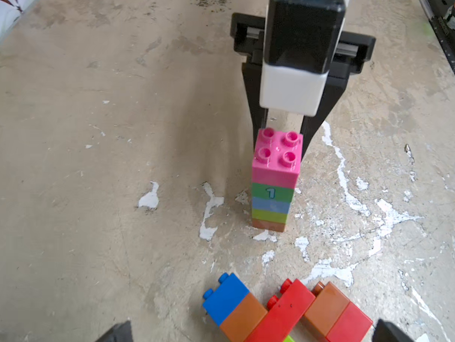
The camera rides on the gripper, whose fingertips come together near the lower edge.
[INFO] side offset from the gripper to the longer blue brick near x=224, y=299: Left by 2 centimetres.
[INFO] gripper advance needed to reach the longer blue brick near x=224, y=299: 7 centimetres.
